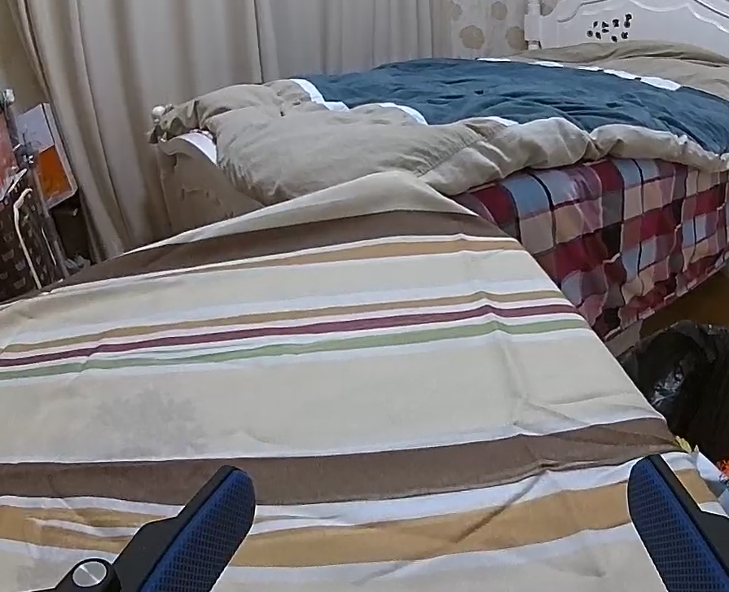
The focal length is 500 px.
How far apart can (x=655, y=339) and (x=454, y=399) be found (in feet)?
0.815

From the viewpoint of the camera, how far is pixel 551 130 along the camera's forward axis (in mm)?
646

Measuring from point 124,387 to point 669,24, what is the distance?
7.882 ft

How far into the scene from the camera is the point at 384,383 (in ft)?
0.955

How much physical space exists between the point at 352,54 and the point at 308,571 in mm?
2373

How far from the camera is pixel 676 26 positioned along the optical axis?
166.1cm

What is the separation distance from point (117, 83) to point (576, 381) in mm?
2002

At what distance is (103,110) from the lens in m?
1.685

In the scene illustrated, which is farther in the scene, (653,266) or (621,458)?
(653,266)

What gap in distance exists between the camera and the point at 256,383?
305mm

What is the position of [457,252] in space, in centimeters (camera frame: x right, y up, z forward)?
(7.9, 3.8, 42.5)

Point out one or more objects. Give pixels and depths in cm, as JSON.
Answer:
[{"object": "striped cloth", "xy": [237, 403], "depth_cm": 29.0}]

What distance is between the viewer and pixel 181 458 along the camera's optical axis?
0.255 metres

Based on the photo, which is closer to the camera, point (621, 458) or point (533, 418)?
point (621, 458)

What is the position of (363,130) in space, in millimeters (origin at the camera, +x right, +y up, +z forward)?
(-5, 220, 642)

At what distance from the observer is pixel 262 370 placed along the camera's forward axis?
0.317m

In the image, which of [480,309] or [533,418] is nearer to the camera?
[533,418]

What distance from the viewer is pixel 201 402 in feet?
0.968
